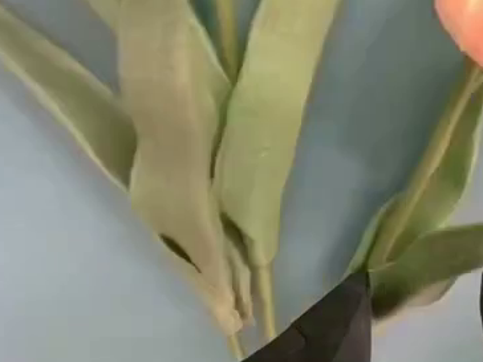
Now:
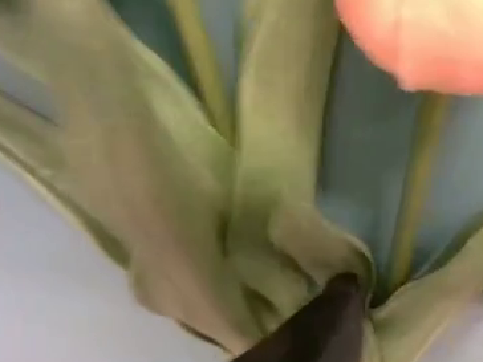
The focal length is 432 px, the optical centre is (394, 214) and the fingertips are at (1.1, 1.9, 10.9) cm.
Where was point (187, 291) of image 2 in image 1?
[180, 202]
